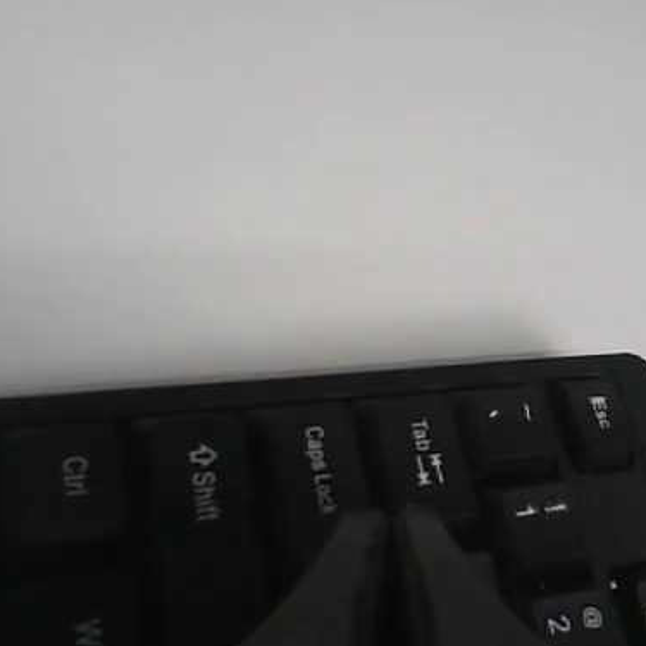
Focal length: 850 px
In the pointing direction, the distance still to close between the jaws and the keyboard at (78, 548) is 0.6 centimeters.
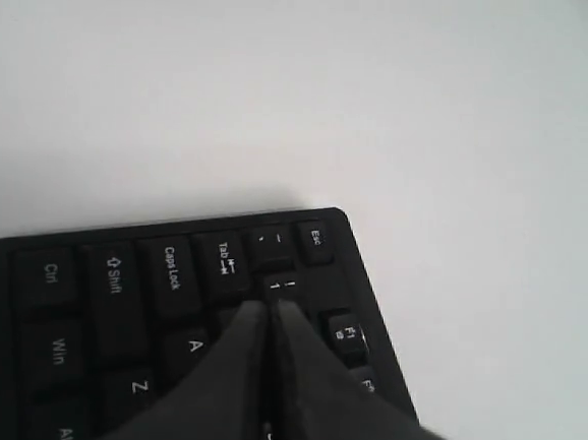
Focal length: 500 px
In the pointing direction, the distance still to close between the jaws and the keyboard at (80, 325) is 3.3 centimeters.
